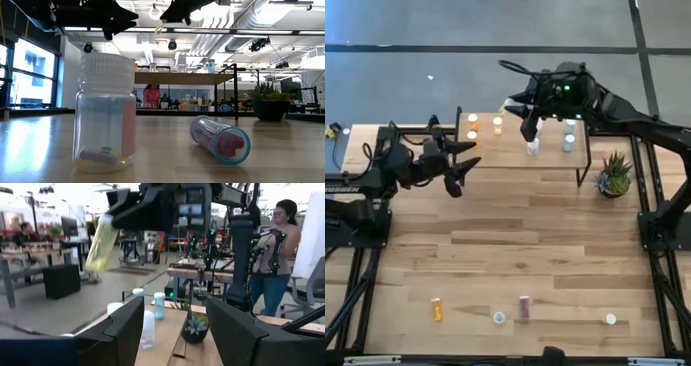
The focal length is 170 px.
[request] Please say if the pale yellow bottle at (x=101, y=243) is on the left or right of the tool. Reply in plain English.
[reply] To reach the pale yellow bottle at (x=101, y=243), the hand has to go left.
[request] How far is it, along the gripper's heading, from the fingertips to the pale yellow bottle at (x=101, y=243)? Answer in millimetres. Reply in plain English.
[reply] Looking down the gripper's axis, the fingertips are behind the pale yellow bottle at (x=101, y=243) by 94 millimetres.
